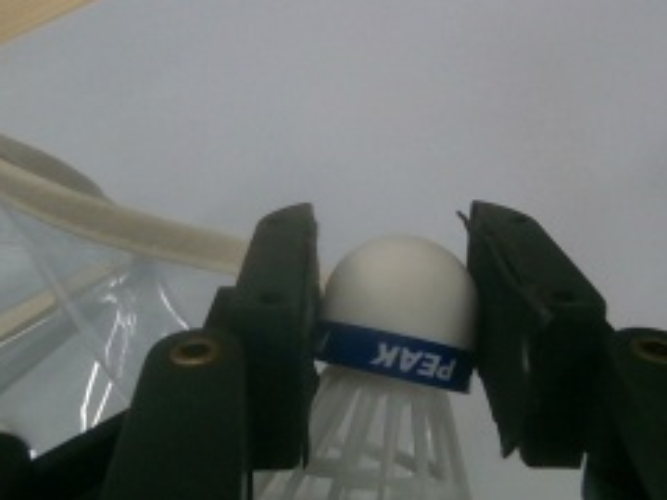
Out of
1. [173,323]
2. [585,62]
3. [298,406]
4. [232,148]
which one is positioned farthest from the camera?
[585,62]

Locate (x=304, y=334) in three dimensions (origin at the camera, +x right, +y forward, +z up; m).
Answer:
(-0.004, 0.079, -0.011)

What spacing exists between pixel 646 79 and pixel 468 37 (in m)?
0.141

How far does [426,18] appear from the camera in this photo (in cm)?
41.1

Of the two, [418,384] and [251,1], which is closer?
[418,384]

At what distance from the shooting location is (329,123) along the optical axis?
0.377 meters

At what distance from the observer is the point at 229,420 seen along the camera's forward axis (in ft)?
0.201

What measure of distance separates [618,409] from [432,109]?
1.141ft

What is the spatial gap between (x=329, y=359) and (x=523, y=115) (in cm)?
36.2

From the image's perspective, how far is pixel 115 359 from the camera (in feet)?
1.050

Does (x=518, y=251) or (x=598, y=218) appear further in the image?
(x=598, y=218)

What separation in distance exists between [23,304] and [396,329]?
0.925 ft

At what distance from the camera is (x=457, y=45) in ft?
1.350

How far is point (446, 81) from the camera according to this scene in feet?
1.321

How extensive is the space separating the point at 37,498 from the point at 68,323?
27.9 centimetres

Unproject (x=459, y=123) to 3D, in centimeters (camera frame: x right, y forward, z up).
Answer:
(8.4, 39.8, 8.4)

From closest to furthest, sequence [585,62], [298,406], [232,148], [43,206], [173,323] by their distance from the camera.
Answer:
[298,406] → [43,206] → [173,323] → [232,148] → [585,62]

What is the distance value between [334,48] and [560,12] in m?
0.179

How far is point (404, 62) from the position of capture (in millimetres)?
399

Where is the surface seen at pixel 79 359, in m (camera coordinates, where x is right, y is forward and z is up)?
(-0.132, 0.316, -0.057)

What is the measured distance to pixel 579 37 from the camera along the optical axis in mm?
435

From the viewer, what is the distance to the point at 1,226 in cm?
32.1
